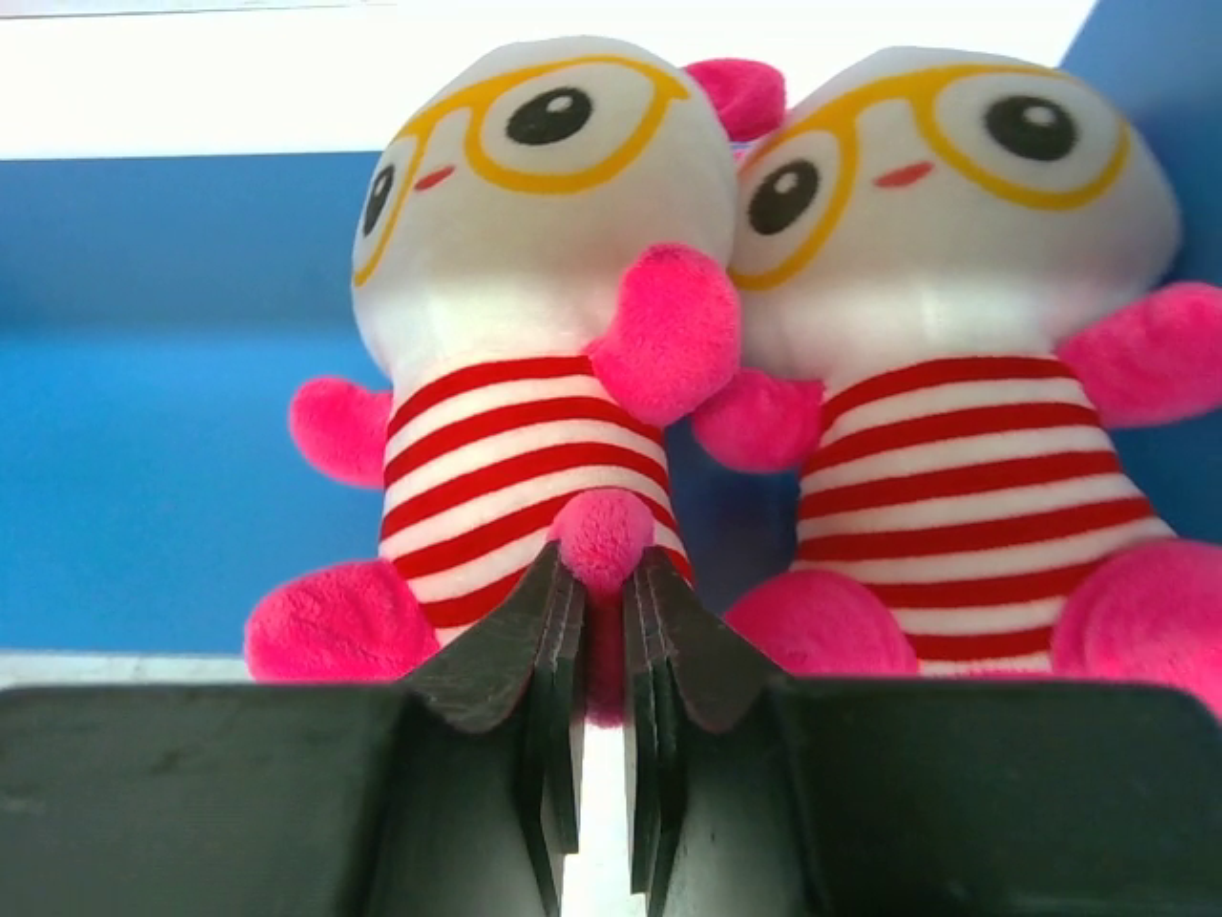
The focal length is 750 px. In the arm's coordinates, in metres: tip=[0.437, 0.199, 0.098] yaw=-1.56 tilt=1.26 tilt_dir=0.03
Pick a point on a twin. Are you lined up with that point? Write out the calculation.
Twin: pixel (905, 306)
Where the gripper would land if lowered straight down: (592, 550)
Error right in the image ≈ 0.075 m
Error up in the image ≈ 0.063 m
Image right, in the arm's axes = (cos(yaw), sin(yaw)) = (cos(-1.56), sin(-1.56)) = (0.011, -1.000)
Image up, in the arm's axes = (-sin(yaw), cos(yaw)) = (1.000, 0.011)
Move = error right × image right + error up × image up = 0.075 × (0.011, -1.000) + 0.063 × (1.000, 0.011) = (0.064, -0.074) m
Target = tip + move = (0.437, 0.199) + (0.064, -0.074) = (0.501, 0.125) m
Length of the move = √(0.064² + (-0.074)²) = 0.098 m
Lined up (within 0.02 m)? 0.098 ≥ 0.02, so no
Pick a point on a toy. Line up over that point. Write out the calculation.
Toy: pixel (961, 228)
Where the gripper would land if lowered straight down: (592, 550)
Error right in the image ≈ 0.088 m
Error up in the image ≈ 0.080 m
Image right, in the arm's axes = (cos(yaw), sin(yaw)) = (cos(-1.56), sin(-1.56)) = (0.011, -1.000)
Image up, in the arm's axes = (-sin(yaw), cos(yaw)) = (1.000, 0.011)
Move = error right × image right + error up × image up = 0.088 × (0.011, -1.000) + 0.080 × (1.000, 0.011) = (0.081, -0.087) m
Target = tip + move = (0.437, 0.199) + (0.081, -0.087) = (0.518, 0.112) m
Length of the move = √(0.081² + (-0.087)²) = 0.119 m
Lined up already (within 0.02 m)? 0.119 ≥ 0.02, so no
